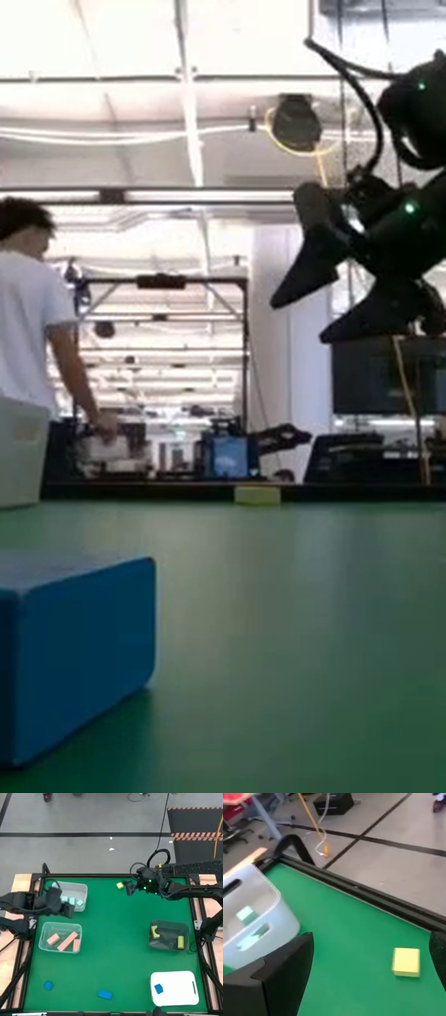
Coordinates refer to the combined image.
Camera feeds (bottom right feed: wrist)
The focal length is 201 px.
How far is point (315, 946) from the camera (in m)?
0.317
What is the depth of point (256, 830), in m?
3.307
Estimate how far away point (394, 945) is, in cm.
27.5
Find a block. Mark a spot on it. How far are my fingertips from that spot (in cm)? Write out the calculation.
Where the fingertips would meet: pixel (371, 940), depth ≈ 10.9 cm
Block: pixel (406, 961), depth ≈ 24.0 cm
Forward = object depth - fingertip depth = 24.0 - 10.9 = 13.1 cm
Right of the fingertips ≈ 5.5 cm
Down from the fingertips ≈ 4.9 cm
Straight-line distance = sqrt(forward^2 + right^2 + down^2) = sqrt(13.1^2 + 5.5^2 + 4.9^2) = 15.0 cm
